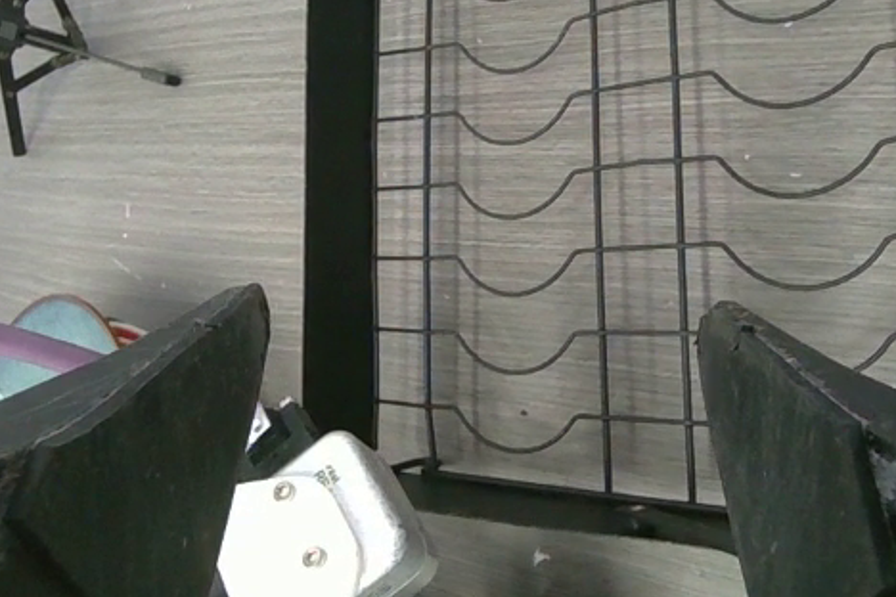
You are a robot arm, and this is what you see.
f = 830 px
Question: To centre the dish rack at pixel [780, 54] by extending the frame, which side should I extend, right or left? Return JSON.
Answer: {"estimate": "right"}

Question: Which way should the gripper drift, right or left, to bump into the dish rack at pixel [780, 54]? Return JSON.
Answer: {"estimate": "right"}

